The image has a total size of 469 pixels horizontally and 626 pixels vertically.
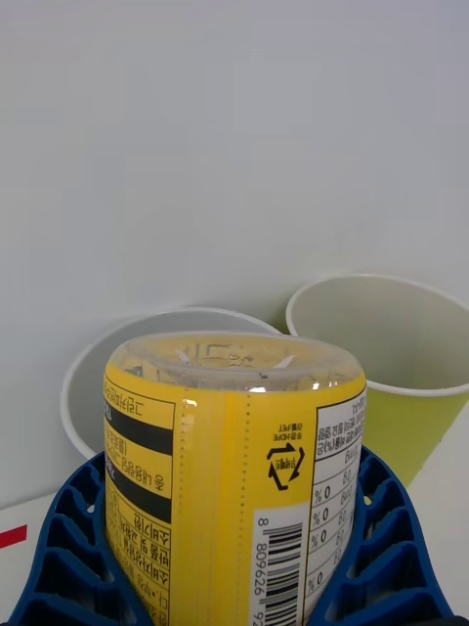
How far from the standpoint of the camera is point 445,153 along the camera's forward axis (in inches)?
17.48

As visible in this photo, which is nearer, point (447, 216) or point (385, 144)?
point (385, 144)

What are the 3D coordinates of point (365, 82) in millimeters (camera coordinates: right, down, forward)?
(128, -225, 368)

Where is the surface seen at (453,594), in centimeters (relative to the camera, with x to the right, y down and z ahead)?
(22.4, 28.3, 38.7)

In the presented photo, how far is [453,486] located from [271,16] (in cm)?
57.4

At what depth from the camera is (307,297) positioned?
447 millimetres

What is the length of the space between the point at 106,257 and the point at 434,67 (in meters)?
0.378

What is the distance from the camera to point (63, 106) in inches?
11.20

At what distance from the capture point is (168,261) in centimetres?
38.0

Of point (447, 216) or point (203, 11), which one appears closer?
point (203, 11)

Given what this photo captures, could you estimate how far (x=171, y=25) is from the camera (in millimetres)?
286

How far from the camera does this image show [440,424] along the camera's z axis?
351 mm

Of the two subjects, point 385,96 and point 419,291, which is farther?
point 419,291

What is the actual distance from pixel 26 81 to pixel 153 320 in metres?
0.227

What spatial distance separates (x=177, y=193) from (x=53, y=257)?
12.4 centimetres

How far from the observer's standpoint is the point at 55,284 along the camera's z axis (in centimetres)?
35.0

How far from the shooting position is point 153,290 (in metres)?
0.391
